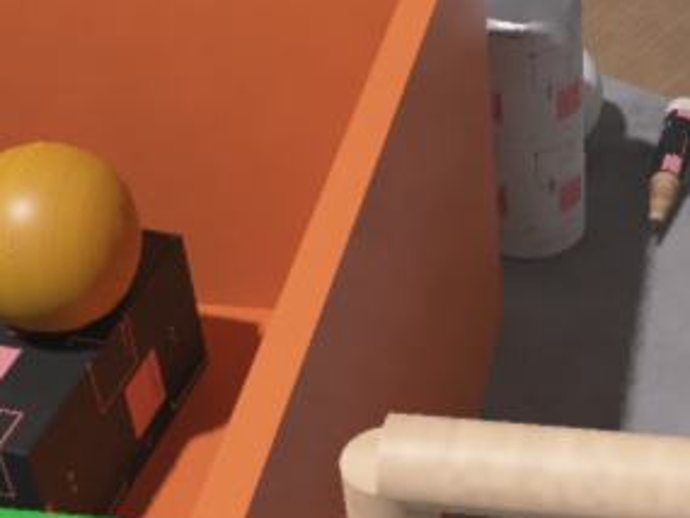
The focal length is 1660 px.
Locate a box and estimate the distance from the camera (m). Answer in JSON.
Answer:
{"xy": [56, 400], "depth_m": 0.654}

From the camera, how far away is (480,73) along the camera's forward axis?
0.683m

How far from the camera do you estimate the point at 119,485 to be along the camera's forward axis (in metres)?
0.708

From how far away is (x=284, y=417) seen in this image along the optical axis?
431 mm

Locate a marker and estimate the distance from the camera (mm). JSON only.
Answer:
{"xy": [671, 158], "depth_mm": 839}

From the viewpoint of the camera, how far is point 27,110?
76.0cm

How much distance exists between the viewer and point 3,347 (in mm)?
682

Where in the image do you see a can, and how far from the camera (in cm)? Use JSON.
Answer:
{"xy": [536, 112], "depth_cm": 75.7}
